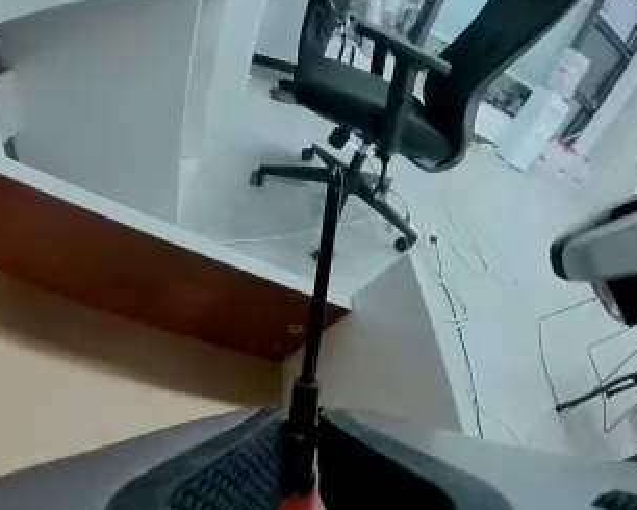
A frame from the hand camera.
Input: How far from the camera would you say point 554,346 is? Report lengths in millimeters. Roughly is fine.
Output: Roughly 1209 millimetres from the viewpoint.
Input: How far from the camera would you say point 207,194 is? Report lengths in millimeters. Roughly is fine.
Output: Roughly 1055 millimetres from the viewpoint.
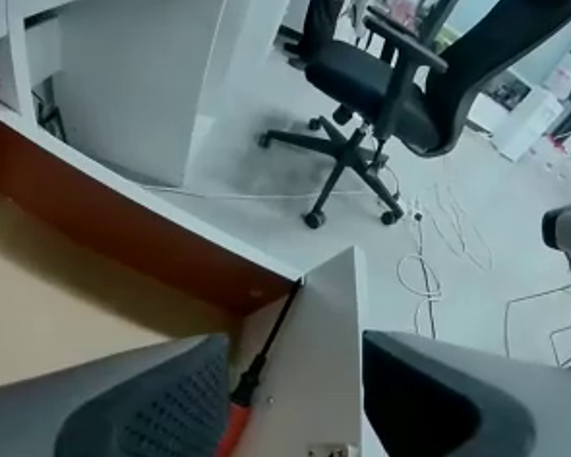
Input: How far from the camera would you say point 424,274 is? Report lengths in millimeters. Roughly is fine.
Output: Roughly 1134 millimetres from the viewpoint.
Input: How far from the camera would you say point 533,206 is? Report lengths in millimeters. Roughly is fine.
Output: Roughly 2101 millimetres from the viewpoint.
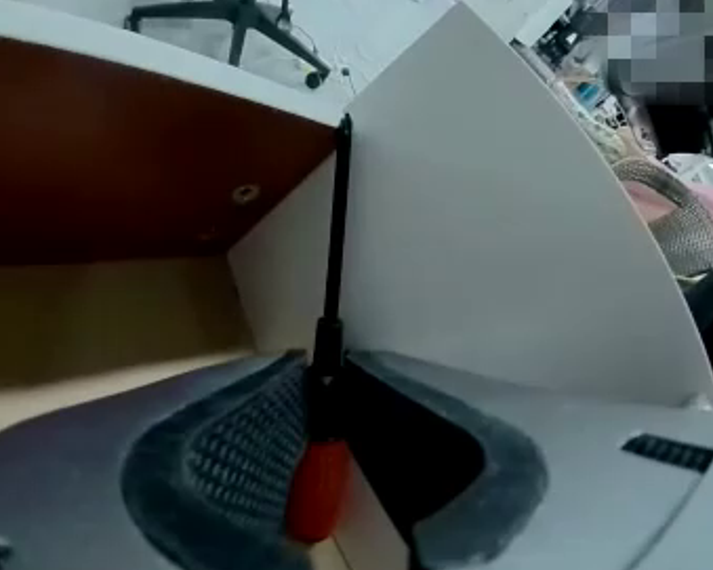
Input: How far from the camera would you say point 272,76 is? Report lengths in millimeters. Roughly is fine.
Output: Roughly 863 millimetres from the viewpoint.
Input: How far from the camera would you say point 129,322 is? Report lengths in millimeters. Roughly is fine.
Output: Roughly 117 millimetres from the viewpoint.
